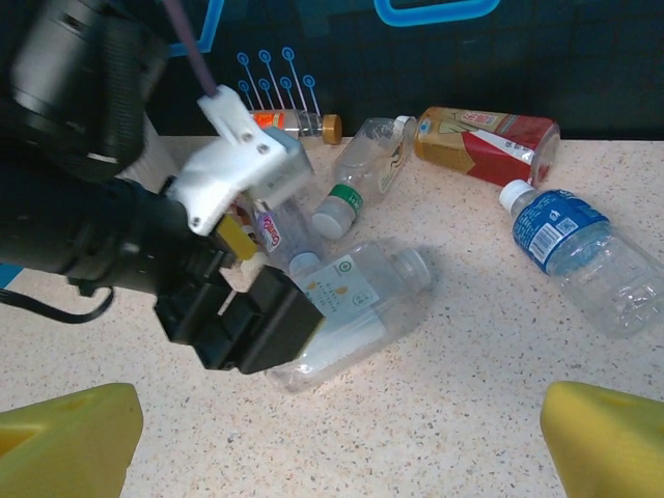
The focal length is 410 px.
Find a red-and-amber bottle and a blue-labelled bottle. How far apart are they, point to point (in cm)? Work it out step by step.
Red-and-amber bottle: pixel (487, 135), depth ≈ 41.0 cm
Blue-labelled bottle: pixel (581, 249), depth ≈ 30.5 cm
Offset across the image ≈ 12.1 cm
Depth offset = 41.0 - 30.5 = 10.5 cm
Distance = √(offset across the image² + depth offset²) = √(12.1² + 10.5²) = 16.0 cm
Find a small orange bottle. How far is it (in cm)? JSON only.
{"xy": [295, 122], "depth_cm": 56.6}
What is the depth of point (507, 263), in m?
0.382
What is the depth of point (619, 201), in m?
0.394
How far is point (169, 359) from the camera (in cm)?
41.4
